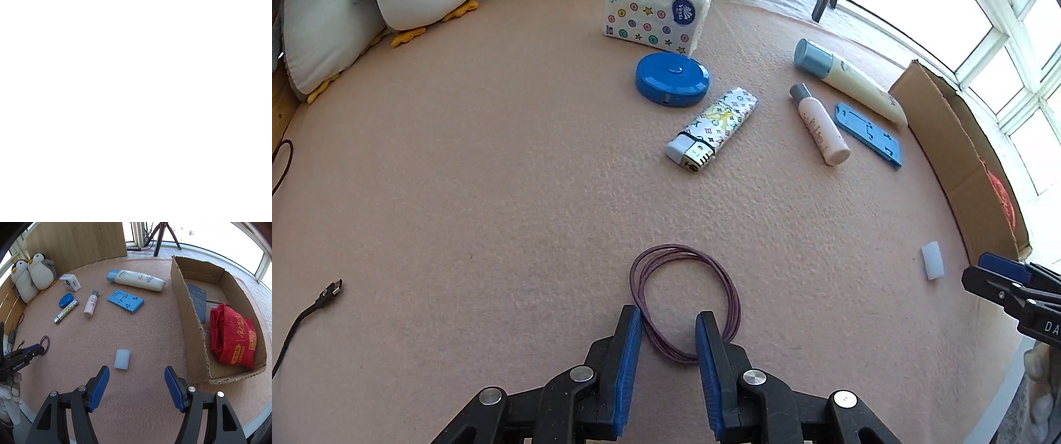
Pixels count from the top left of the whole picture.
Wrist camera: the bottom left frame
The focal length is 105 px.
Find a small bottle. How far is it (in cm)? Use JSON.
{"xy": [90, 304], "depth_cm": 19.7}
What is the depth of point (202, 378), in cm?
9.2
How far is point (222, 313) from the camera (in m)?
0.121
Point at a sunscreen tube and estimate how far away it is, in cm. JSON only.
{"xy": [139, 280], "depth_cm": 20.0}
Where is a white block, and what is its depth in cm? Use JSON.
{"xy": [121, 359], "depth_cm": 15.4}
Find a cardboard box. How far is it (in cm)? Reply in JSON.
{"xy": [189, 317], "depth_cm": 13.3}
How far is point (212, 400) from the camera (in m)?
0.057
